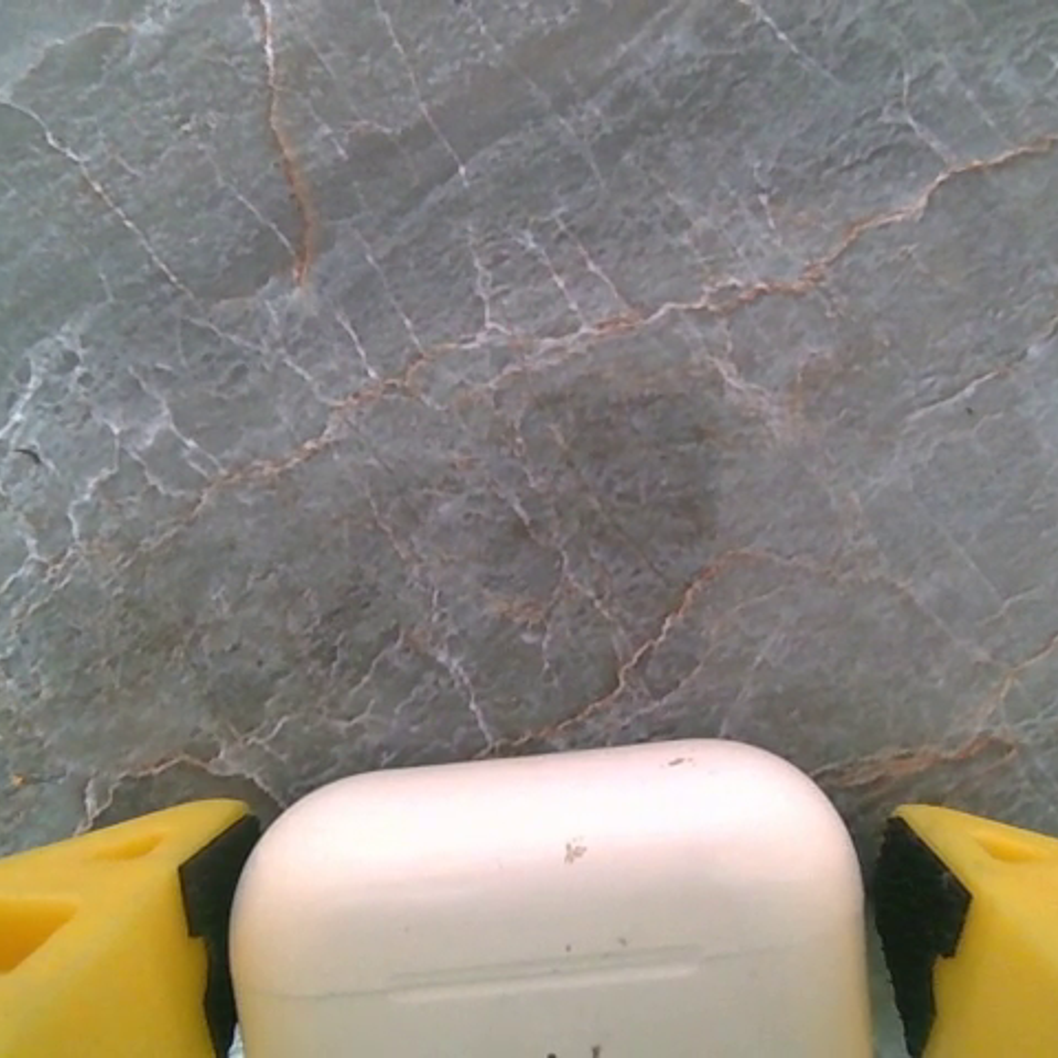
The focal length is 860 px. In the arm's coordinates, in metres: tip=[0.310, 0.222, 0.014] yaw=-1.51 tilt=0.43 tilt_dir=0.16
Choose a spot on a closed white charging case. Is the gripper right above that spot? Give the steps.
Closed white charging case: at (549, 904)
Going straight down, the gripper lands at: (572, 845)
Gap right in the image ≈ -0.001 m
Gap up in the image ≈ 0.004 m
Image right, in the arm's axes = (cos(yaw), sin(yaw)) = (cos(-1.51), sin(-1.51)) = (0.061, -0.998)
Image up, in the arm's axes = (-sin(yaw), cos(yaw)) = (0.998, 0.061)
Move = gap right · image right + gap up · image up = -0.001 · (0.061, -0.998) + 0.004 · (0.998, 0.061) = (0.004, 0.001) m
Goal = tip + move = (0.310, 0.222) + (0.004, 0.001) = (0.314, 0.223) m
Length of the move = √(0.004² + 0.001²) = 0.004 m
Lined up (within 0.02 m)? 0.004 < 0.02, so yes
